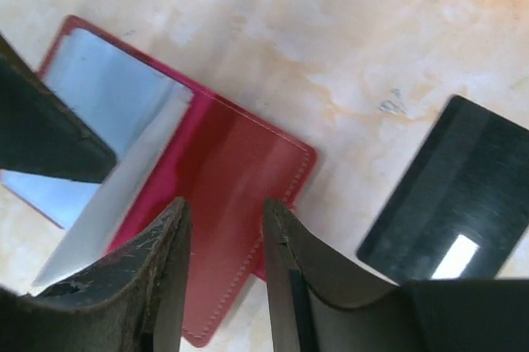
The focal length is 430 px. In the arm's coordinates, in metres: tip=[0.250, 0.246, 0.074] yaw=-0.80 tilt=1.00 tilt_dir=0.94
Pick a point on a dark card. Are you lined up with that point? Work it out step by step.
Dark card: at (486, 168)
Spot straight below the gripper: (263, 202)
Gap right in the picture: about 0.098 m
Gap up in the picture: about 0.015 m
Picture right, in the arm's axes = (cos(yaw), sin(yaw)) = (cos(-0.80), sin(-0.80)) = (0.697, -0.717)
Picture up, in the arm's axes = (-sin(yaw), cos(yaw)) = (0.717, 0.697)
Move = gap right * picture right + gap up * picture up = 0.098 * (0.697, -0.717) + 0.015 * (0.717, 0.697) = (0.079, -0.060) m
Target = tip + move = (0.250, 0.246) + (0.079, -0.060) = (0.329, 0.186) m
Length of the move = sqrt(0.079^2 + (-0.060)^2) = 0.099 m
Lined up (within 0.02 m)? 0.099 >= 0.02, so no
